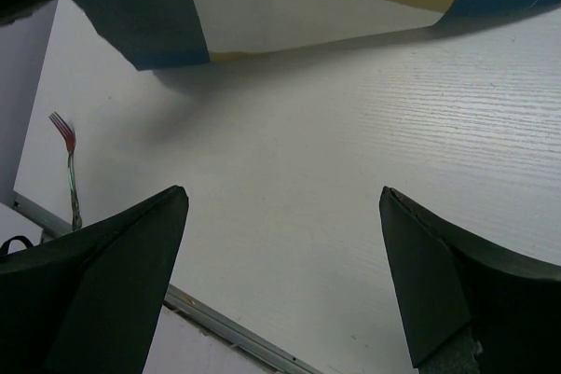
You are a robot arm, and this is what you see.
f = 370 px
In a straight line, how far is the cloth near (174, 0) from the fingertips? Use meters.

Measured at the fingertips, my distance to the cloth near (174, 0) is 0.225 metres.

